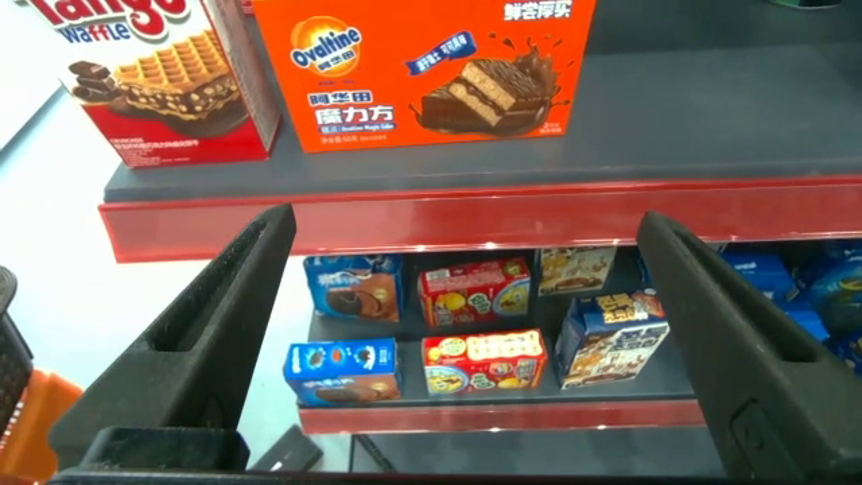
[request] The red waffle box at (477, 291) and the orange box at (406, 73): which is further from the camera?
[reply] the red waffle box
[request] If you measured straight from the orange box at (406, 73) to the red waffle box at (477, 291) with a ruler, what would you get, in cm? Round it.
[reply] Roughly 38 cm.
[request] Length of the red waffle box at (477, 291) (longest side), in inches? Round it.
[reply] around 5 in
